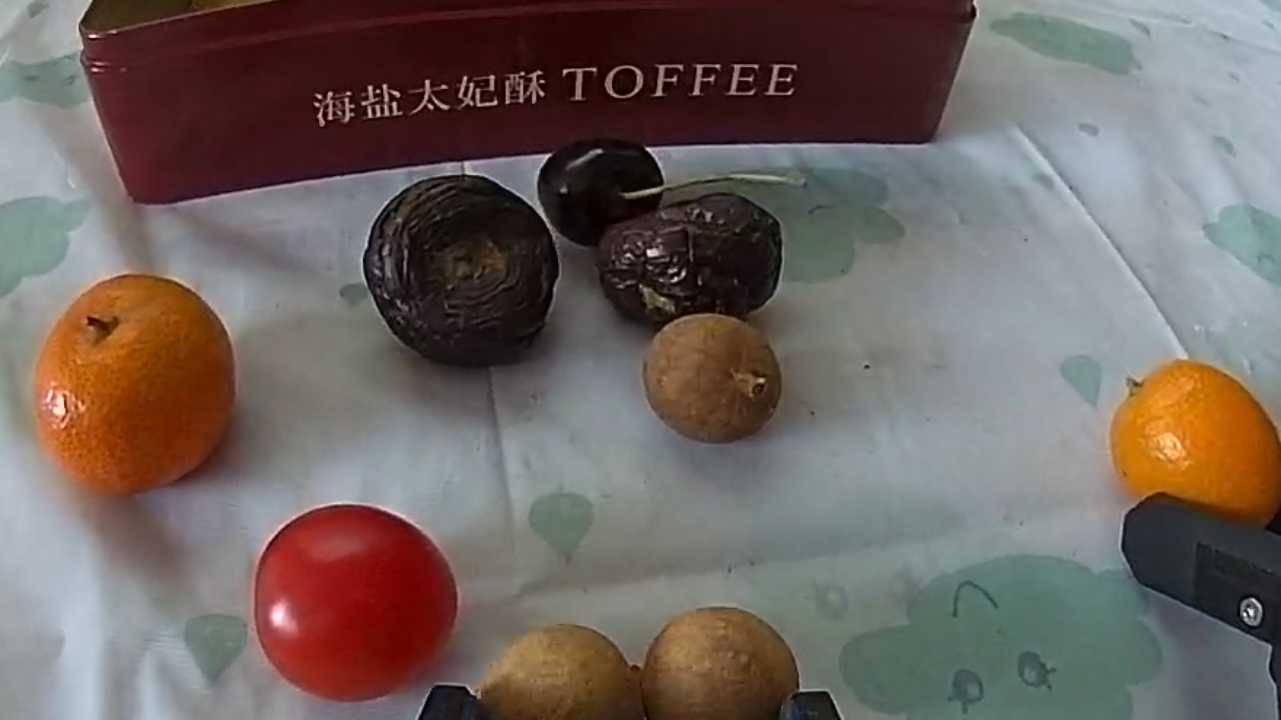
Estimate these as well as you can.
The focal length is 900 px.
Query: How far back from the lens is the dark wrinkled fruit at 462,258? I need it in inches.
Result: ~6.5 inches
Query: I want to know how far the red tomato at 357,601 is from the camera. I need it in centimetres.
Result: ~12.4 centimetres
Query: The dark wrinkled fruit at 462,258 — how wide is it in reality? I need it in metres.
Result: ~0.038 metres
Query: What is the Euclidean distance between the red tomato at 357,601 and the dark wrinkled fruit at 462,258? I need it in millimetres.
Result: ~73 millimetres
